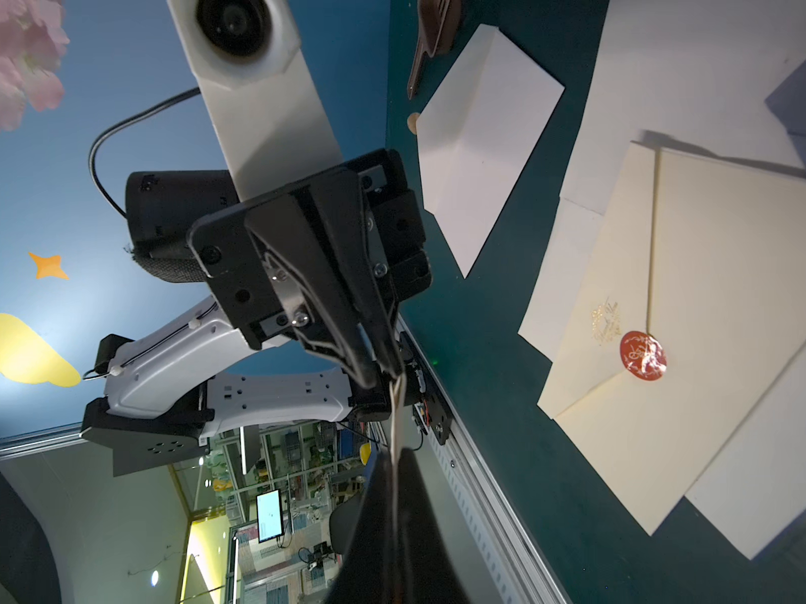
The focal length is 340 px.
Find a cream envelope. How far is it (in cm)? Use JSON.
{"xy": [732, 250], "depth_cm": 17.1}
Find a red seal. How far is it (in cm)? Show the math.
Pixel: (641, 351)
Endpoints: (633, 374), (652, 337)
Apparent span = sqrt((652 - 633)^2 + (374 - 337)^2) = 42 px
Actual span ≈ 2.7 cm
Depth = focal length * actual span / apparent span = 340 * 2.7 / 42 = 21.9 cm
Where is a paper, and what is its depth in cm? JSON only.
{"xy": [493, 101], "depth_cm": 33.2}
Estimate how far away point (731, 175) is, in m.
0.167
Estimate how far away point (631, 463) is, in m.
0.237
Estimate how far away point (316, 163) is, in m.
0.145
